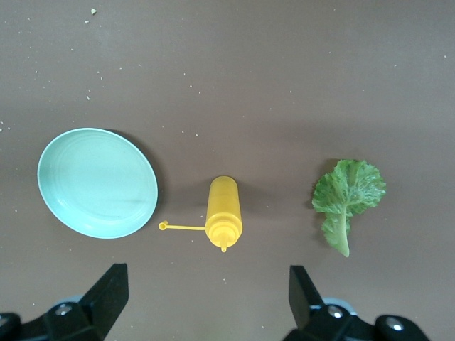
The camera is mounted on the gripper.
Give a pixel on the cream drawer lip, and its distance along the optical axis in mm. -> can't see any cream drawer lip
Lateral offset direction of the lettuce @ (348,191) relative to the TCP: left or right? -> right
